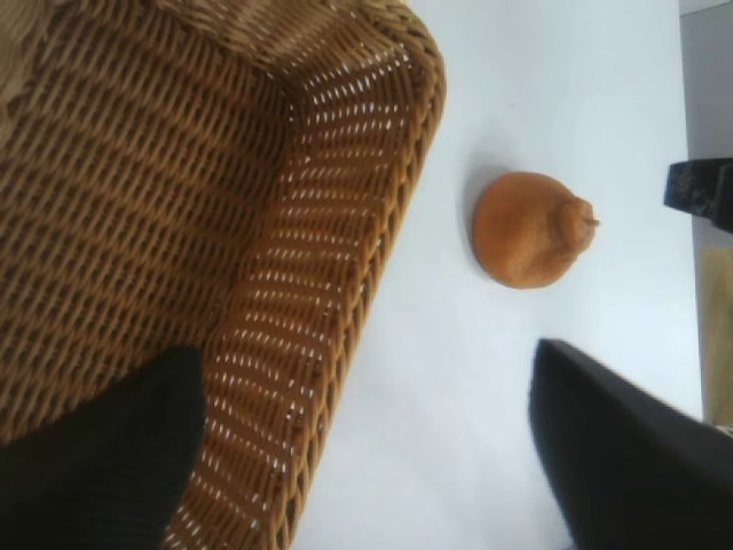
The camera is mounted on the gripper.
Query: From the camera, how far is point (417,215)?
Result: 40.1 cm
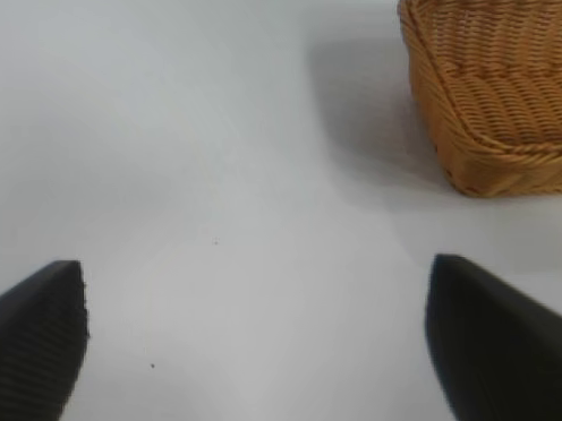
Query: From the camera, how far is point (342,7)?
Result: 59.8 cm
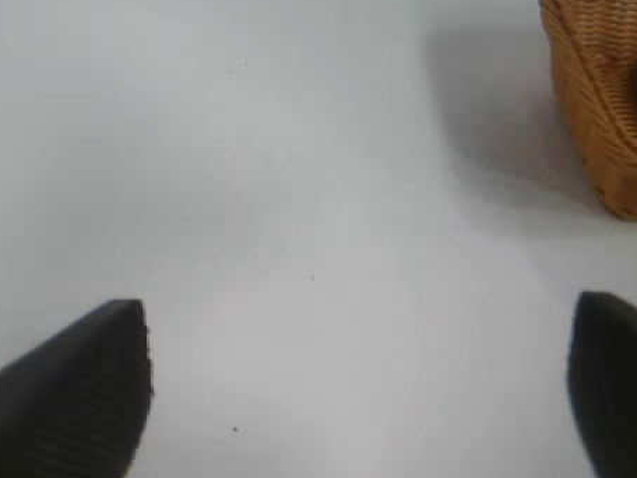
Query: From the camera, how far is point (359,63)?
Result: 53.2 cm
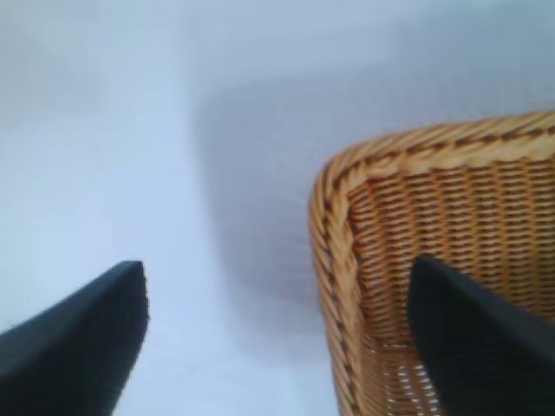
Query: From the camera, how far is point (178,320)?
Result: 30.3 cm
